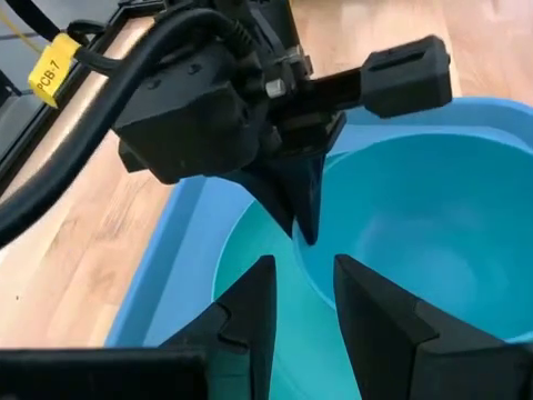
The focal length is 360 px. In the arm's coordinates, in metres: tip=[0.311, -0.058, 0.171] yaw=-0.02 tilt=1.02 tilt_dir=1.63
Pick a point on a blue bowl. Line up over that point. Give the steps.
Blue bowl: pixel (464, 222)
Spot straight below the gripper: (318, 388)
Gap right in the picture ≈ 0.105 m
Gap up in the picture ≈ 0.082 m
Picture right, in the arm's axes = (cos(yaw), sin(yaw)) = (cos(-0.02), sin(-0.02)) = (1.000, -0.020)
Picture up, in the arm's axes = (-sin(yaw), cos(yaw)) = (0.020, 1.000)
Move = gap right * picture right + gap up * picture up = 0.105 * (1.000, -0.020) + 0.082 * (0.020, 1.000) = (0.107, 0.080) m
New position = tip + move = (0.311, -0.058) + (0.107, 0.080) = (0.418, 0.022) m
Distance to move = sqrt(0.107^2 + 0.080^2) = 0.134 m
Lined up before moving (within 0.02 m)? 0.134 >= 0.02, so no
